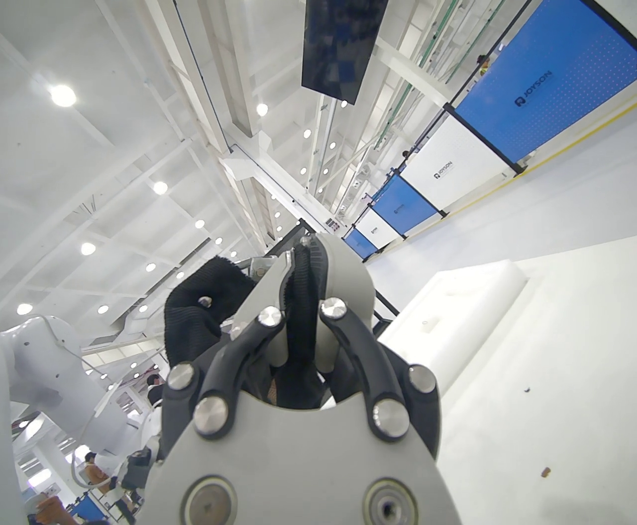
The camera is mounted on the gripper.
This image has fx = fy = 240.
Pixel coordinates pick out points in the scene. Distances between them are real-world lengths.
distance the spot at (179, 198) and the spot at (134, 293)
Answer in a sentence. Taking depth into account, the spot at (179, 198) and the spot at (134, 293) are 2.06 metres apart.
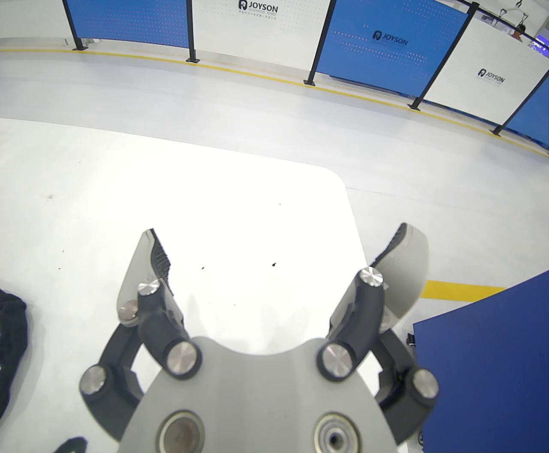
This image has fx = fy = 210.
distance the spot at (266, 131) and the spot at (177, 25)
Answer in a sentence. Taking depth into account, the spot at (266, 131) and the spot at (177, 25) are 1.73 metres apart.
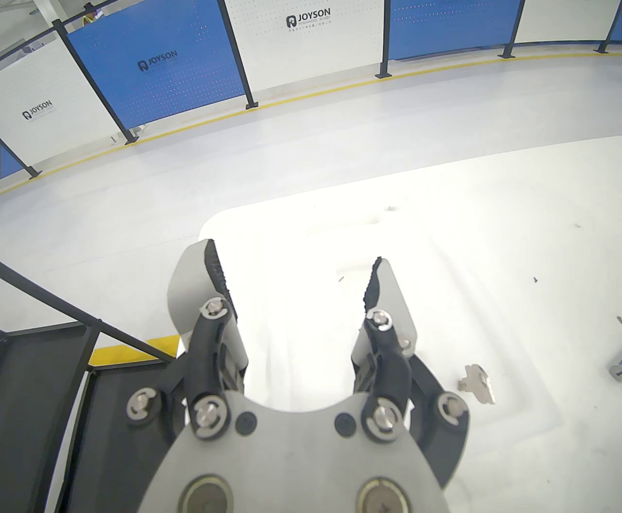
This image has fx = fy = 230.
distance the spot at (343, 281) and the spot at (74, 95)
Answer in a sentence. Taking depth into account, the spot at (343, 281) and the spot at (74, 95) are 3.43 metres apart.
